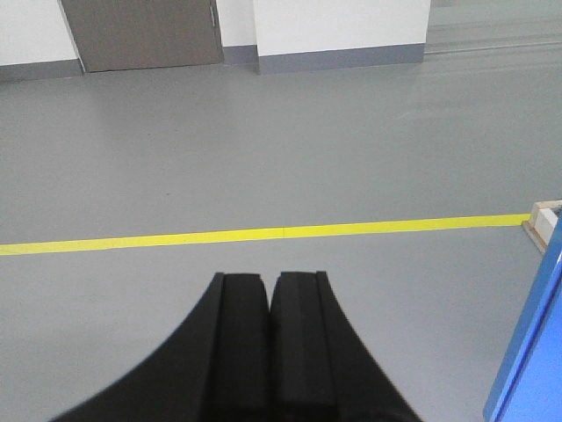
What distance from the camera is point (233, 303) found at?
11.2cm

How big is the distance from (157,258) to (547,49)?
2.45 m

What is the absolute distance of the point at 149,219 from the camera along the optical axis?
1580 mm

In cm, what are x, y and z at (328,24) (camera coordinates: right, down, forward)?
(32.5, -92.9, 243.0)

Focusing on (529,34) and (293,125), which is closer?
(293,125)

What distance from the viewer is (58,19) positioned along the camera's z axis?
2.69 m

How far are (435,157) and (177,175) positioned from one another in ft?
3.39

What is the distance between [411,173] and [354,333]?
64.46 inches

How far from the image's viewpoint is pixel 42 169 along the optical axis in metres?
1.94

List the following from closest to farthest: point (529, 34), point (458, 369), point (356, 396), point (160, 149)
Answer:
point (356, 396)
point (458, 369)
point (160, 149)
point (529, 34)

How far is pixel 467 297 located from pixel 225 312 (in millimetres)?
1219

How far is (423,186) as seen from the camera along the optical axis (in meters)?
1.58

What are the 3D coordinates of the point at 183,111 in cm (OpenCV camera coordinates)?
(-45.1, -42.2, 228.9)

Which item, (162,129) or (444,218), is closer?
(444,218)

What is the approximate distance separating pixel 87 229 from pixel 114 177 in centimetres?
33.1

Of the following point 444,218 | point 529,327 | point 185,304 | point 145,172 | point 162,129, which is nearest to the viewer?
point 529,327

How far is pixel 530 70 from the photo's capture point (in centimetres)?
228.2

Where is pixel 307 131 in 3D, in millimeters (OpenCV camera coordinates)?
(172, -277, 1995)

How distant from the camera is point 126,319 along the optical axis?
1220 millimetres

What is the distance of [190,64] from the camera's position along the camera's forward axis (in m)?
2.82

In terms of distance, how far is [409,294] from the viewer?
119.8cm

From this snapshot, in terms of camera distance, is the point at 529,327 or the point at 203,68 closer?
the point at 529,327

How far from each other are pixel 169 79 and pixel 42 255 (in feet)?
4.91
